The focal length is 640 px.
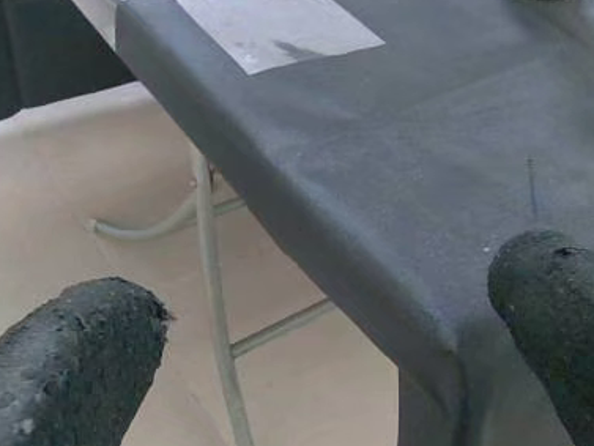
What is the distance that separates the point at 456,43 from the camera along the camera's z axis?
0.267 m

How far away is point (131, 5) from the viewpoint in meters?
0.245

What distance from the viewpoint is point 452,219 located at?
0.614 ft

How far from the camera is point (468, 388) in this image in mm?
149

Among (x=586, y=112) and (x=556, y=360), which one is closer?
(x=556, y=360)

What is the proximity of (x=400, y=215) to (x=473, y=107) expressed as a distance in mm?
71

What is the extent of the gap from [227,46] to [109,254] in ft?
2.852

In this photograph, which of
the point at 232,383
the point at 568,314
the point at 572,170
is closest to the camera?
the point at 568,314

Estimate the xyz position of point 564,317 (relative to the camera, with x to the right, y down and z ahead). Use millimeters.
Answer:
(34, 12, 82)

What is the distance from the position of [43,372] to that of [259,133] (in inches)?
5.80

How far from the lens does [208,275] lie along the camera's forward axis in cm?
76.5

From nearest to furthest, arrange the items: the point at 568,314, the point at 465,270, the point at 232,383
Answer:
the point at 568,314
the point at 465,270
the point at 232,383

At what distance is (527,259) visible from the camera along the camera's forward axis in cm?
9.4

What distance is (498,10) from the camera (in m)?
0.293

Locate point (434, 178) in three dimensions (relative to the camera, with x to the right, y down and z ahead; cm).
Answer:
(4.3, -1.4, 20.1)

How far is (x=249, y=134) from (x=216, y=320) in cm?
60.6

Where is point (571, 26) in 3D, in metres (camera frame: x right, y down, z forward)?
(0.126, -0.091, 0.294)

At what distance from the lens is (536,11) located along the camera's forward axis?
11.77 inches

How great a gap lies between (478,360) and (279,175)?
0.274ft

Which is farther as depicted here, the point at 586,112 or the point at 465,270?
the point at 586,112

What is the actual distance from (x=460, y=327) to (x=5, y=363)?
11.3 cm

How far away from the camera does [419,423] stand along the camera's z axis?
16.2 cm

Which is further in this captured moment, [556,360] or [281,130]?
[281,130]
